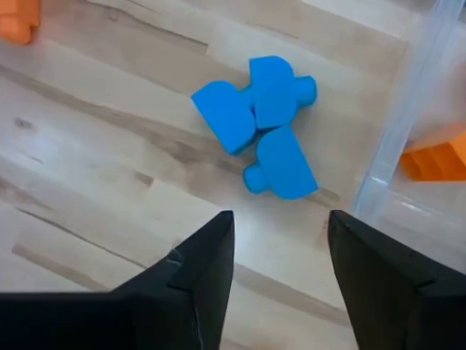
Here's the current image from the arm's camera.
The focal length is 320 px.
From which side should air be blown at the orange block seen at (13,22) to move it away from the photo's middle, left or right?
right

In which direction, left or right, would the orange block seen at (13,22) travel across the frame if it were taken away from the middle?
left

